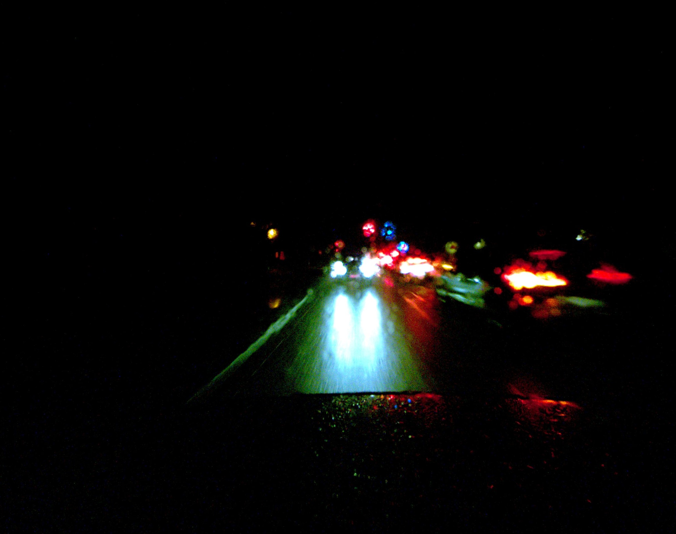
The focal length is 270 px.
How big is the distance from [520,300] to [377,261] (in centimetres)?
2682

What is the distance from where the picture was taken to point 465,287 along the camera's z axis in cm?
621

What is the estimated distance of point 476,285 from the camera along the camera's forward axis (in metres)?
5.71

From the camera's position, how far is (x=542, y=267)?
13.8ft

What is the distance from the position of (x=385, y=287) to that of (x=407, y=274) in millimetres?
1339

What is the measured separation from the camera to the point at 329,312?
8131 millimetres

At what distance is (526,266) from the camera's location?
184 inches

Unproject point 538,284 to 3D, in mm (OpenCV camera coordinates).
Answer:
(3197, 282, 4130)

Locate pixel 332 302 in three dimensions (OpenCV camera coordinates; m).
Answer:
(-0.20, 1.26, 9.73)

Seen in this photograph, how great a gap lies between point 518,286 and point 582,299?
867 millimetres

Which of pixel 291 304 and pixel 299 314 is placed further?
pixel 291 304

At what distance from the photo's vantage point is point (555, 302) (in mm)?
3979

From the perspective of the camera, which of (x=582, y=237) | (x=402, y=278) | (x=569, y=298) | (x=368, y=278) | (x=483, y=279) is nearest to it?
(x=569, y=298)

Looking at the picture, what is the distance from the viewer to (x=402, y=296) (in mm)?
10354

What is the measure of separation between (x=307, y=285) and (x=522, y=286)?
11340 mm

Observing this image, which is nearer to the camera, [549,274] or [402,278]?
[549,274]

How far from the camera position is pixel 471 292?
19.9 ft

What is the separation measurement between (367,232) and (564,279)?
45.6 meters

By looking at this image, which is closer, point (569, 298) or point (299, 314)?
point (569, 298)

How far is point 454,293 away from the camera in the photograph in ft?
22.8

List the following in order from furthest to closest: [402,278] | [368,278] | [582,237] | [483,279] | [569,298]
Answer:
1. [582,237]
2. [368,278]
3. [402,278]
4. [483,279]
5. [569,298]

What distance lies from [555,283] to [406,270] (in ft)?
30.9

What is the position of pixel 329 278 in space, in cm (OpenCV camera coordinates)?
(-58, 73, 1791)
